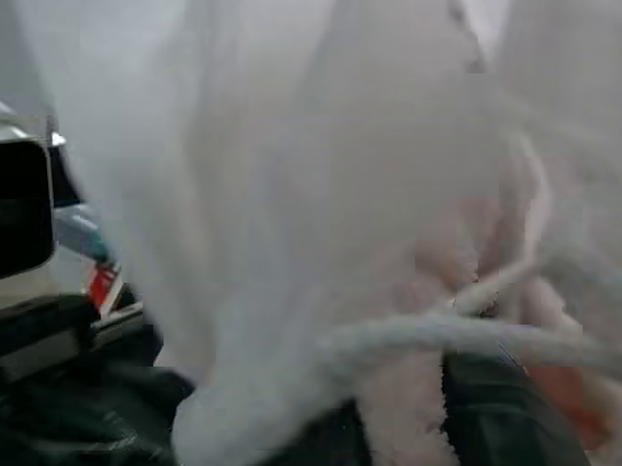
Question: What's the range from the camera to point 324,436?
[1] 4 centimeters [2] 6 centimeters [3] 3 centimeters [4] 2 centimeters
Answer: 2

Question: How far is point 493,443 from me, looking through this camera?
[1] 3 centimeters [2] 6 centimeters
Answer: 2

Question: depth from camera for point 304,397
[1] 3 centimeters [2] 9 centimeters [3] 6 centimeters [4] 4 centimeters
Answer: 3

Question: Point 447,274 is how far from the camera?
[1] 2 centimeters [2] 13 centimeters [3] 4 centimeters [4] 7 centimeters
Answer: 4

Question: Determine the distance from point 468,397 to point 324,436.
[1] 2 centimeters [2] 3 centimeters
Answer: 1

